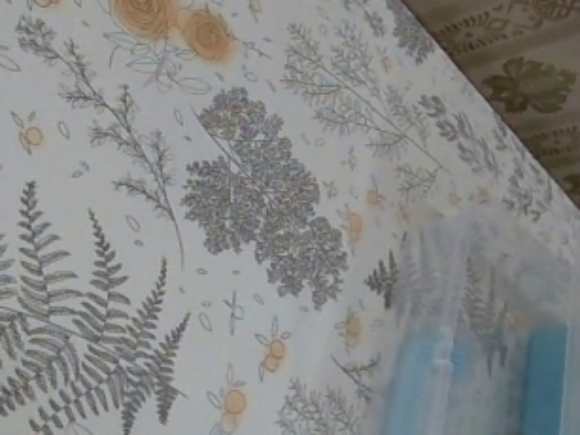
The real-world distance between the surface at <212, 326> and the surface at <397, 227> is approximately 16.1 cm.
Straight-line distance, the surface at <59, 358> to the surface at <227, 29>: 19.0 cm.
The surface at <53, 282> lies at a distance from the surface at <310, 379> of about 15.5 cm.
From the look of it, the surface at <484, 84> is 59.6 cm from the camera.
From the camera, the surface at <397, 227> is more distant than the surface at <53, 282> by 16.9 cm.
Looking through the camera, the surface at <227, 29> is about 38.8 cm away.
